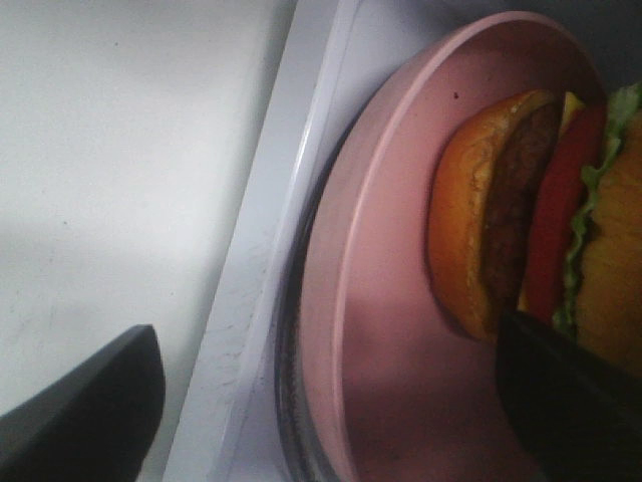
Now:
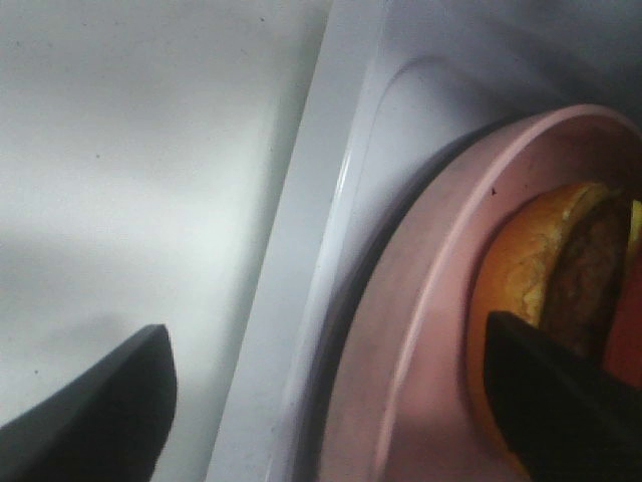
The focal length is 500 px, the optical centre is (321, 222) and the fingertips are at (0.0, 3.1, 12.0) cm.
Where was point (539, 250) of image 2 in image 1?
[488, 134]
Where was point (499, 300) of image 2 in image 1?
[454, 177]
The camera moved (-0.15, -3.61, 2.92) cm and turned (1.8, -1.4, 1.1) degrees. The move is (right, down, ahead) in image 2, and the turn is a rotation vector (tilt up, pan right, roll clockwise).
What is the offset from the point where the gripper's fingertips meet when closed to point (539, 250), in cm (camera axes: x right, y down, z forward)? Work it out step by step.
In image 1: (488, 134)
Lens distortion: small
Without the rotation = (488, 134) rotated by (-1.8, 1.4, -1.1) degrees = (499, 146)
Parallax in y = 146 − 250 = -104 px
Pixels from centre = 146 − 222 = -76 px
Depth = (focal length × move down − pixels from centre × move ahead) / parallax = (500 × (-3.61) − (-76) × 2.92) / (-104) = (-1805 − (-221.92)) / (-104) = -1583.08 / (-104) = 15.2 cm
Right of the camera = (x − centre x) × depth / focal length = (539 − 321) × 15.2 / 500 = 6.6 cm
Down from the camera = (y − centre y) × depth / focal length = (250 − 222) × 15.2 / 500 = 0.9 cm
Offset = (right, down, depth) − fingertips = (6.6, 0.9, 15.2) − (0.0, 3.1, 12.0) = (6.6, -2.2, 3.2) cm
Between the fingers? no
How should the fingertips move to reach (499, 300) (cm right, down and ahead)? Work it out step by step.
In image 1: (454, 177)
Lens distortion: small
Without the rotation = (454, 177) rotated by (-1.8, 1.4, -1.1) degrees = (466, 190)
Parallax in y = 190 − 300 = -110 px
Pixels from centre = 190 − 222 = -32 px
Depth = (focal length × move down − pixels from centre × move ahead) / parallax = (500 × (-3.61) − (-32) × 2.92) / (-110) = (-1805 − (-93.44)) / (-110) = -1711.56 / (-110) = 15.6 cm
Right of the camera = (x − centre x) × depth / focal length = (499 − 321) × 15.6 / 500 = 5.6 cm
Down from the camera = (y − centre y) × depth / focal length = (300 − 222) × 15.6 / 500 = 2.4 cm
Offset = (right, down, depth) − fingertips = (5.6, 2.4, 15.6) − (0.0, 3.1, 12.0) = (5.6, -0.7, 3.6) cm
Between the fingers? no
